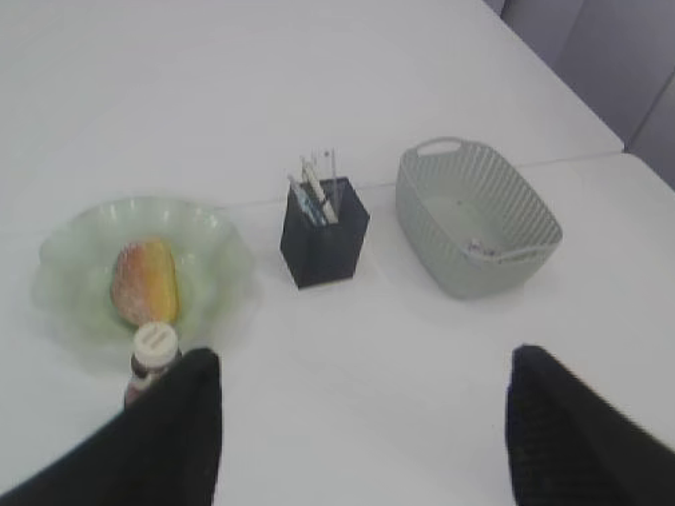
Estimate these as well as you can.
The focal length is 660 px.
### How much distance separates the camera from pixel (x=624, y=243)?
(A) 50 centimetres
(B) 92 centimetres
(B)

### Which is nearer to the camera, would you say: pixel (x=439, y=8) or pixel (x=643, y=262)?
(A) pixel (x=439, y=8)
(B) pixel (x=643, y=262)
(B)

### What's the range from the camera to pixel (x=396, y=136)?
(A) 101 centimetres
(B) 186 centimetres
(A)

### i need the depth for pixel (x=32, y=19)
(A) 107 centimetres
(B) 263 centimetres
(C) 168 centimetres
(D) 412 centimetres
(A)

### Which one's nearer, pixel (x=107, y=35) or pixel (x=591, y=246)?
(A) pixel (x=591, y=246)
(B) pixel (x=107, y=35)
(A)

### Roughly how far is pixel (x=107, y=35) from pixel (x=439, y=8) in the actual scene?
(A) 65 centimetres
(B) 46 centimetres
(A)

